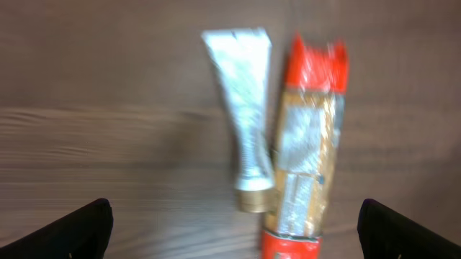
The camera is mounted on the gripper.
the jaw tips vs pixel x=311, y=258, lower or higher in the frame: higher
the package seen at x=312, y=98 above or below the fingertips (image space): above
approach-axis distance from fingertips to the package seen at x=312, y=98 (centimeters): 19
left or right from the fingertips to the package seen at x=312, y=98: right
